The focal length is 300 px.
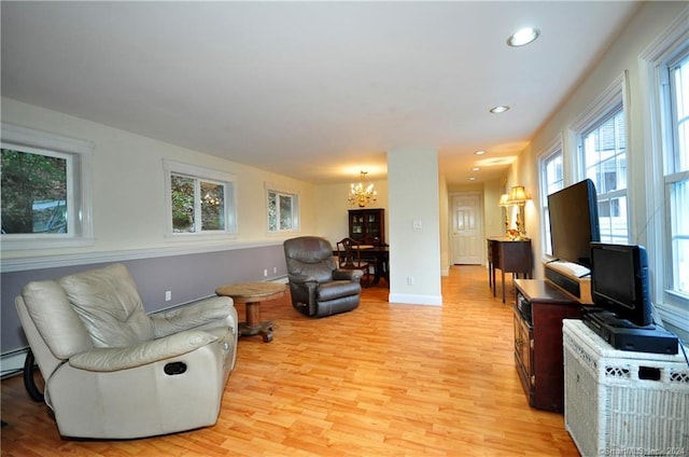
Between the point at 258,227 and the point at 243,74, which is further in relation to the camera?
the point at 258,227

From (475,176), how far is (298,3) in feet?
21.5

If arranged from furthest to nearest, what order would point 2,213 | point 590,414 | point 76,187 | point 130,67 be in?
point 76,187 → point 2,213 → point 130,67 → point 590,414

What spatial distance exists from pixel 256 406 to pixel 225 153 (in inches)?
151

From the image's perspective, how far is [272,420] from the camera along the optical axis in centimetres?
188

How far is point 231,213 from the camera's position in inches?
209

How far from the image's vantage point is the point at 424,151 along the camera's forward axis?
4.46m

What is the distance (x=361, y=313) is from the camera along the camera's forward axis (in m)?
4.13

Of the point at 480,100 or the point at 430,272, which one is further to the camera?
the point at 430,272

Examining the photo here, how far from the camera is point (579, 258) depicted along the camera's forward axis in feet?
6.20

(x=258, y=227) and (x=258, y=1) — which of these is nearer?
(x=258, y=1)

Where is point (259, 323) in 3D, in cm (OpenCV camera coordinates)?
(-96, 109, 338)

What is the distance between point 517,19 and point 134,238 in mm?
4267

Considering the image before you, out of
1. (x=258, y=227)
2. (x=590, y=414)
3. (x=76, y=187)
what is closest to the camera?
(x=590, y=414)

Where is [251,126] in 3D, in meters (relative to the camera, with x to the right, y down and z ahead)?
(-1.08, -1.18, 3.43)

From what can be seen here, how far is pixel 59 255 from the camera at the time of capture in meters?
2.90

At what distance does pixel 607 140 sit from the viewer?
231cm

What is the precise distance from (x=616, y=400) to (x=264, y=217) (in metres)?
5.71

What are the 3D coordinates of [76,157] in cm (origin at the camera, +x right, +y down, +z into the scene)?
(-286, -75, 317)

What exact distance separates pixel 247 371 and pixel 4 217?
8.57 ft

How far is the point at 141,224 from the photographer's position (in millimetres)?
3723

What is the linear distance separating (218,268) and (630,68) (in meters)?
5.10

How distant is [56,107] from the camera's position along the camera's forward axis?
2.82m
